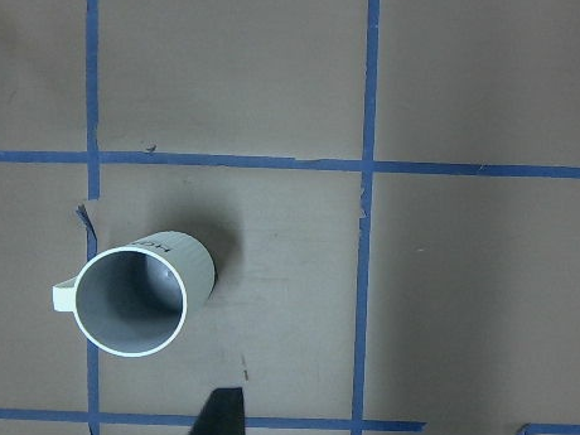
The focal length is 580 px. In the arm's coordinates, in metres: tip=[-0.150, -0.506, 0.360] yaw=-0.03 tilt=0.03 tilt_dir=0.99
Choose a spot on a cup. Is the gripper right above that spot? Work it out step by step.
Cup: pixel (133, 296)
Going straight down, the gripper lands at: (381, 223)
Offset right in the image ≈ -0.219 m
Offset up in the image ≈ -0.061 m
Image right, in the arm's axes = (cos(yaw), sin(yaw)) = (cos(-0.03), sin(-0.03)) = (1.000, -0.030)
Image up, in the arm's axes = (-sin(yaw), cos(yaw)) = (0.030, 1.000)
Move = offset right × image right + offset up × image up = -0.219 × (1.000, -0.030) + (-0.061) × (0.030, 1.000) = (-0.221, -0.054) m
Goal = tip + move = (-0.150, -0.506) + (-0.221, -0.054) = (-0.371, -0.560) m
Length of the move = √((-0.221)² + (-0.054)²) = 0.228 m
Lined up (within 0.02 m)? 0.228 ≥ 0.02, so no
